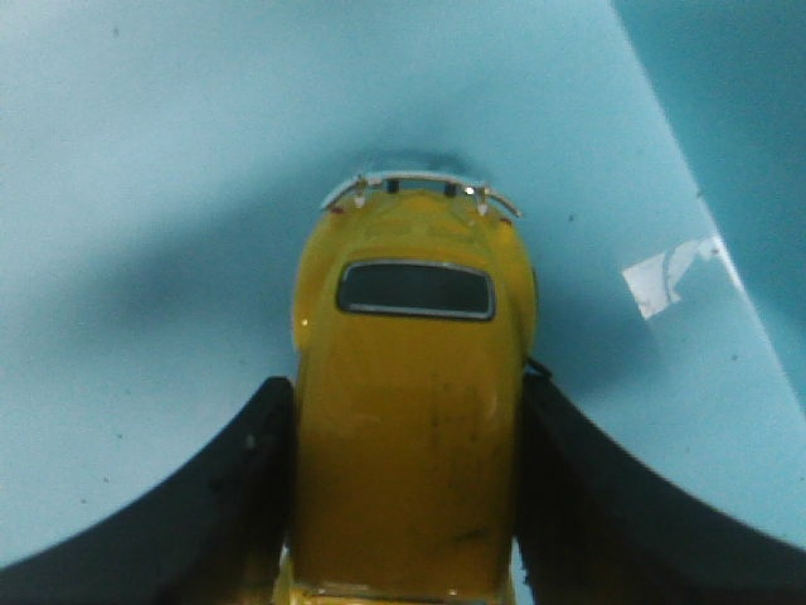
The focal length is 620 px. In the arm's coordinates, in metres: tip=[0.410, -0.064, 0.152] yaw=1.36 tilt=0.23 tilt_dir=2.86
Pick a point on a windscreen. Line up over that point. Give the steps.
Windscreen: at (421, 289)
Spot straight below the gripper: (401, 454)
Offset right in the image ~ 0.001 m
Offset up in the image ~ 0.032 m
Image right, in the arm's axes = (cos(yaw), sin(yaw)) = (cos(1.36), sin(1.36)) = (0.209, 0.978)
Image up, in the arm's axes = (-sin(yaw), cos(yaw)) = (-0.978, 0.209)
Move = offset right * image right + offset up * image up = 0.001 * (0.209, 0.978) + 0.032 * (-0.978, 0.209) = (-0.031, 0.008) m
Goal = tip + move = (0.410, -0.064) + (-0.031, 0.008) = (0.379, -0.056) m
Length of the move = sqrt((-0.031)**2 + 0.008**2) = 0.032 m
Lined up already (within 0.02 m)? 0.032 >= 0.02, so no
